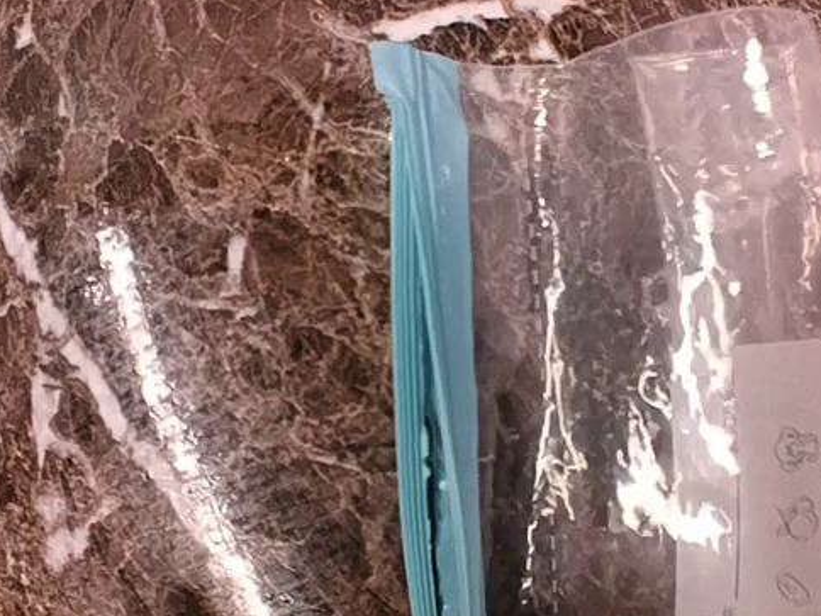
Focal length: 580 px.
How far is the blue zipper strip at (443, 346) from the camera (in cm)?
9.8
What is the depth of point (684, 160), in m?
0.100
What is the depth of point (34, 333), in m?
0.101
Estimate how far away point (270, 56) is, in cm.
10.1
